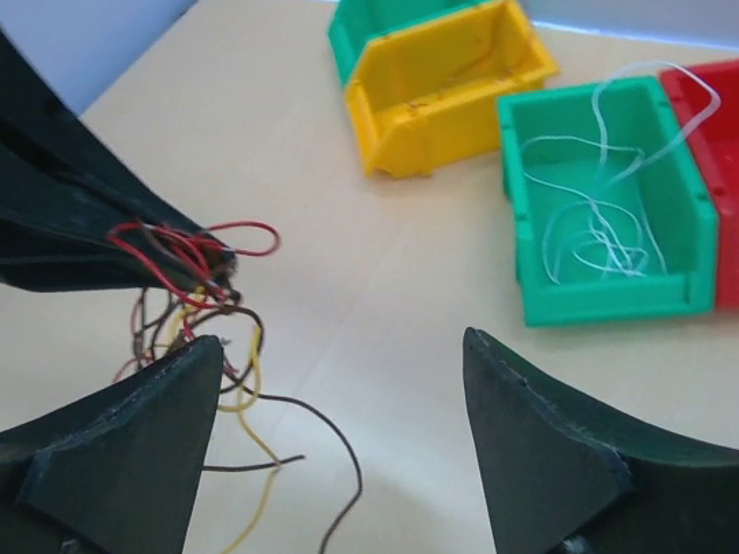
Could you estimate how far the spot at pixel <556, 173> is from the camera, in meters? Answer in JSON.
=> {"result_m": 0.472}
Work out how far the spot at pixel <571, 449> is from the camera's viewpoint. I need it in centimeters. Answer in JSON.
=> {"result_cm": 7.5}
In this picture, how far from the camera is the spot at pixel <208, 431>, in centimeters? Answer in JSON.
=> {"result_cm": 13.4}
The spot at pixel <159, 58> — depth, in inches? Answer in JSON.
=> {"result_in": 29.2}
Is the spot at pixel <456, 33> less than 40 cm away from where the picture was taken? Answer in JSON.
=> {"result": false}
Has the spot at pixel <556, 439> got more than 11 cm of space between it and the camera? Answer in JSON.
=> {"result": false}
